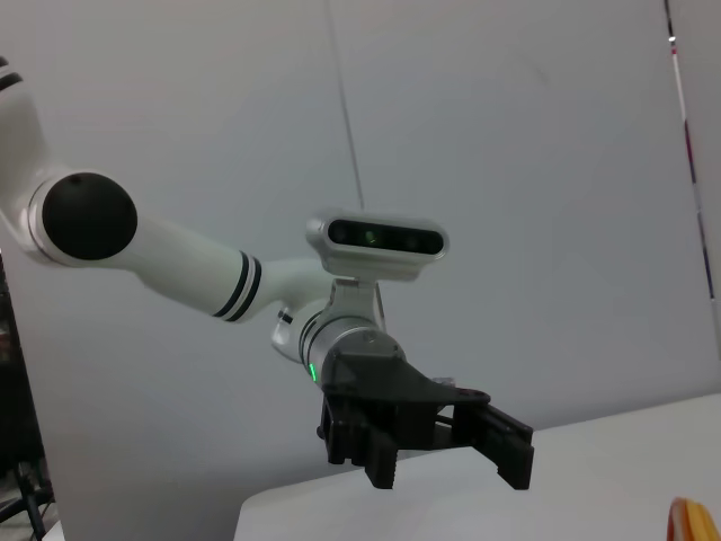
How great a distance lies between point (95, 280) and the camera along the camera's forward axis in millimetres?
768

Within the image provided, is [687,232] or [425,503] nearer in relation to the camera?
[425,503]

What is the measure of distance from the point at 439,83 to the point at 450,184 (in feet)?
0.37

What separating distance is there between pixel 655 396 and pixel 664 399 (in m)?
0.01

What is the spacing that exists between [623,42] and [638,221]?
206mm

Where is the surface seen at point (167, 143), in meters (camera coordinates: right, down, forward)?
(-0.223, -0.143, 0.762)

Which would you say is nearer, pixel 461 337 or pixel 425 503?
pixel 425 503

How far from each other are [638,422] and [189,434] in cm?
51.6

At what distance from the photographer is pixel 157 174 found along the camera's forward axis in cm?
76.3

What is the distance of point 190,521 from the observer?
2.620 feet

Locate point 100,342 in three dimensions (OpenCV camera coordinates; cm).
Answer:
(-30.2, 7.9, 77.5)

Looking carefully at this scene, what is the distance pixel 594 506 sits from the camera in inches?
24.23

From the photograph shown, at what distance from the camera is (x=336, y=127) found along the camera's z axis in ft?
2.54

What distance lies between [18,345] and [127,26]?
1.228 feet

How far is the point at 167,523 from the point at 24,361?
24.7 centimetres

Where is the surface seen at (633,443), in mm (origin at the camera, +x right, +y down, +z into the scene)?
(283, 183, 734)

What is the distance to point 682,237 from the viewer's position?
2.666 feet

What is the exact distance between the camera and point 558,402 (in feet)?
2.70

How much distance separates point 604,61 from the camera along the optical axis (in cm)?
78.9

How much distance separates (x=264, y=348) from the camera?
79.2 centimetres
